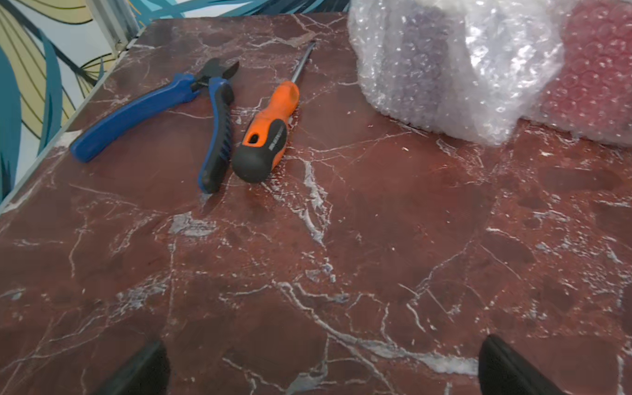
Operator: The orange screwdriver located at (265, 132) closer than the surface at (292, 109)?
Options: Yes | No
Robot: Yes
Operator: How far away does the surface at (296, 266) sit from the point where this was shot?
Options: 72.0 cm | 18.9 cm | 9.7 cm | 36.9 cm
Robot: 18.9 cm
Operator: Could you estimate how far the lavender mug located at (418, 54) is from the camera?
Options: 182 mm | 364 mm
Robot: 182 mm
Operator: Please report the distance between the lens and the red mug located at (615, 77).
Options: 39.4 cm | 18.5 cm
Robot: 18.5 cm
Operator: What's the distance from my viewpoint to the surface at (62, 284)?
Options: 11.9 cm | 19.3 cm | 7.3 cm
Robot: 19.3 cm
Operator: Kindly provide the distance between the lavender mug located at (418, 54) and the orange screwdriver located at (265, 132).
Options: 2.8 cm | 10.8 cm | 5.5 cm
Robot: 10.8 cm
